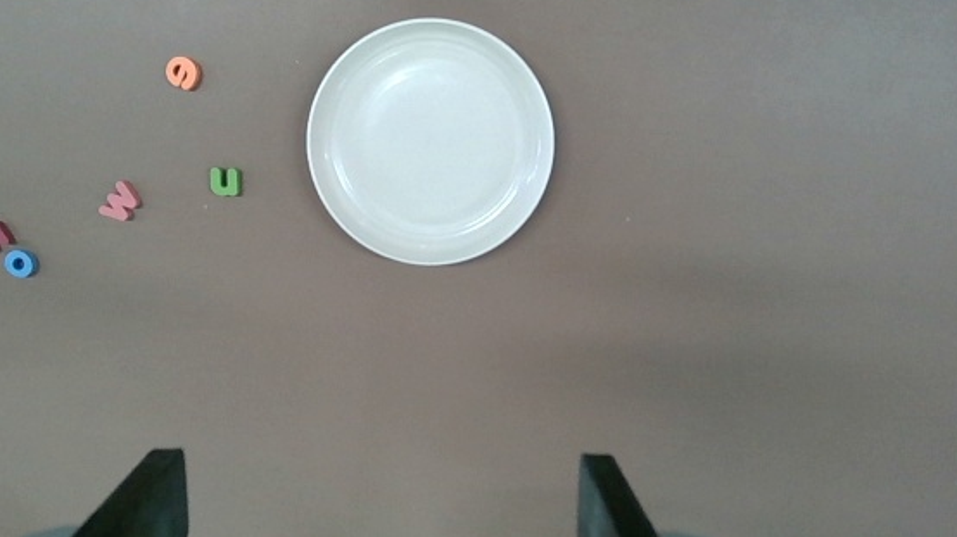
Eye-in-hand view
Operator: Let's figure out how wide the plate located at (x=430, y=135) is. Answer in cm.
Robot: 19.8 cm
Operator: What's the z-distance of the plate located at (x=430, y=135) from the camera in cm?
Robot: 55.5 cm
